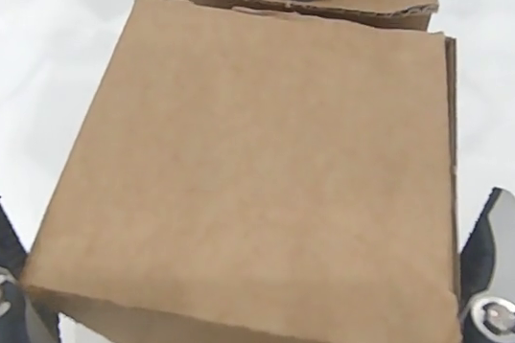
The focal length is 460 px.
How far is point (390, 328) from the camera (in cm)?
7.9
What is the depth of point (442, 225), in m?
0.089
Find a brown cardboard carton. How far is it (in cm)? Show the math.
Pixel: (261, 173)
Edges: (64, 167), (454, 222)
Apparent size = √((454 − 64)² + (222 − 167)²) = 394 px
Actual size ≈ 8.1 cm
Depth = focal length × actual size / apparent size = 460 × 8.1 / 394 = 9.5 cm
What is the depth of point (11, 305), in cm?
8.2
